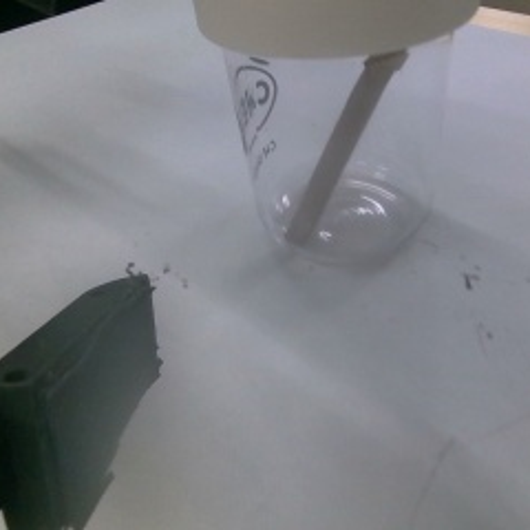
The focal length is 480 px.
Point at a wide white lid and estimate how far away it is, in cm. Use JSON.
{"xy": [270, 27], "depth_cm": 12.4}
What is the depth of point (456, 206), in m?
0.204
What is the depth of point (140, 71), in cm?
33.5
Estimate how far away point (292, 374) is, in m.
0.152
